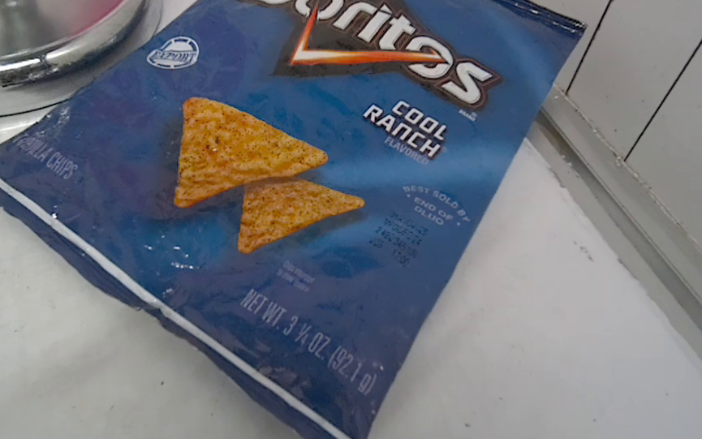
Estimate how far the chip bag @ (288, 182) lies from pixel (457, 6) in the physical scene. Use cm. 13.6 cm
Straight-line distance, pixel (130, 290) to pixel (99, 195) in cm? Estimated: 4.0 cm.
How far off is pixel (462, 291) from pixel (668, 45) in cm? 16.6 cm
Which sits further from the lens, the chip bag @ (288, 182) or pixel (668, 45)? Pixel (668, 45), it's more distant.
